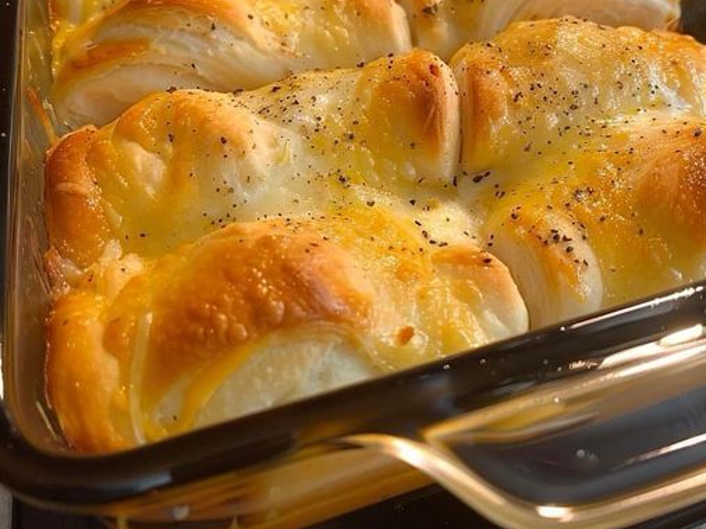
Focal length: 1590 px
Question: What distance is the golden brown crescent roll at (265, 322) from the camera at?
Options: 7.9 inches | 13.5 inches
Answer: 13.5 inches

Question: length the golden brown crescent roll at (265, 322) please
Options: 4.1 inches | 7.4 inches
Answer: 4.1 inches

